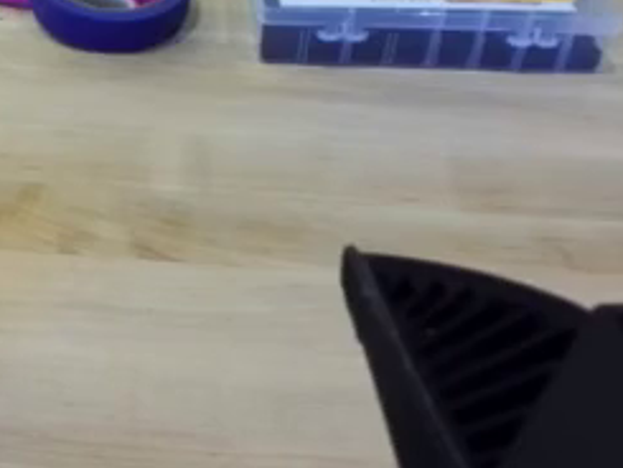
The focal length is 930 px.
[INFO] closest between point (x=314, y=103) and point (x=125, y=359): point (x=125, y=359)
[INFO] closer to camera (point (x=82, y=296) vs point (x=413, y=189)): point (x=82, y=296)
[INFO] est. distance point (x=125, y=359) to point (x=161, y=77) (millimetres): 196
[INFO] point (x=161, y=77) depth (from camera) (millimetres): 501
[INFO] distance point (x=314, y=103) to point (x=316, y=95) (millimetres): 7
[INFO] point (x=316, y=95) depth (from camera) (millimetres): 509
